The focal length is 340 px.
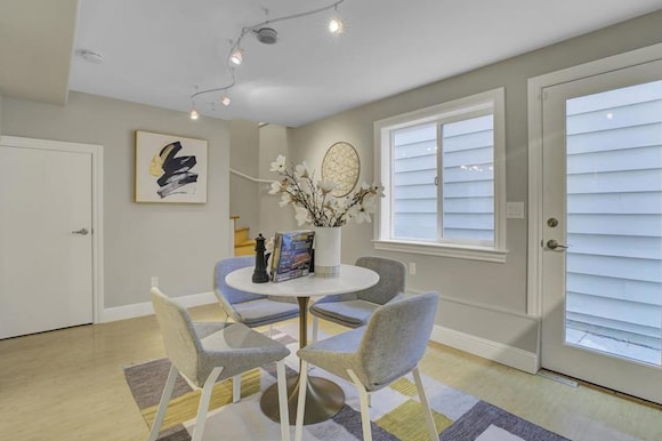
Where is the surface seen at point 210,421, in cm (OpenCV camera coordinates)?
(-64, 106, 182)

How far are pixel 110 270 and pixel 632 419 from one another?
165 inches

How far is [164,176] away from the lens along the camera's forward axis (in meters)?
3.71

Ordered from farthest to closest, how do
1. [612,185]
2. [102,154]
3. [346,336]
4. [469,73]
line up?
[102,154] > [469,73] > [612,185] > [346,336]

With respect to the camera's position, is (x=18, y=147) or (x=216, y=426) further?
(x=18, y=147)

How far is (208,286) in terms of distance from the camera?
13.4ft

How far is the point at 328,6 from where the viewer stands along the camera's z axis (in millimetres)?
1849

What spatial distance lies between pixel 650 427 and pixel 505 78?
2.28m

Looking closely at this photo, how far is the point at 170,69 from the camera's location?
8.76ft

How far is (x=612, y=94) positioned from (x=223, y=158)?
367 cm

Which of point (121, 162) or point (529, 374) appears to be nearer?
point (529, 374)

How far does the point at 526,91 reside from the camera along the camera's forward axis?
241 centimetres

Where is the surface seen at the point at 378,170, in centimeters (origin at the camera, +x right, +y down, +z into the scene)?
(48, -51, 348)

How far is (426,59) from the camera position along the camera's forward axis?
2.51m

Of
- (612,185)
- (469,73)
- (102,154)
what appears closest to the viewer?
(612,185)

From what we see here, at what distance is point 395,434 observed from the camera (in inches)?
67.4

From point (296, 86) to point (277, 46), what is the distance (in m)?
0.75

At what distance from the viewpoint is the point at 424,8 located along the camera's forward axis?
186 cm

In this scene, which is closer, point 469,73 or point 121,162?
point 469,73

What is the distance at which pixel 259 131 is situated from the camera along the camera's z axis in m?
5.59

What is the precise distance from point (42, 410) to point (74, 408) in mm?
166

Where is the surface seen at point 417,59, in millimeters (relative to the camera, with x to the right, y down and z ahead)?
(635, -1181, 2507)

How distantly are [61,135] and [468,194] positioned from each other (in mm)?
3712
